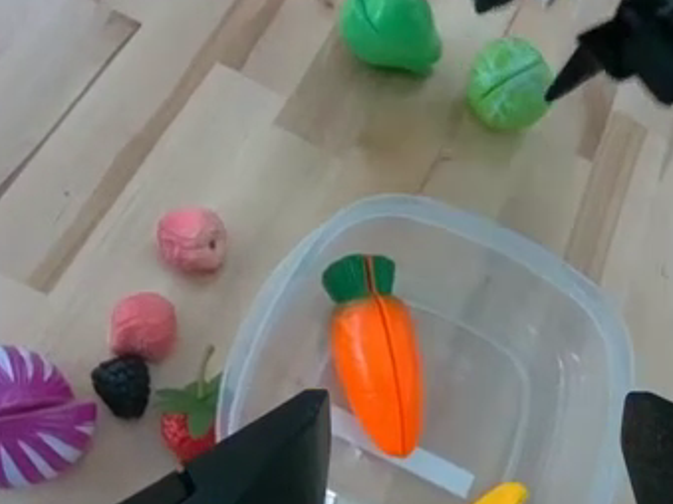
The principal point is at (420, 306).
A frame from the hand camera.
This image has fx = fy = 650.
### Where in 3D space is the dark berry, relative to the camera? Use the camera axes x right, y down, z forward and give the answer in cm.
(-12.4, 3.5, 26.7)

### Find the orange carrot in the camera frame (x right, y down, z forward) and report its coordinates in cm.
(-1.8, 2.5, 27.7)

### Measured from the camera, what are the coordinates of the veined green ball along x right, y down, z forward? Please use cm.
(5.2, -12.7, 36.2)

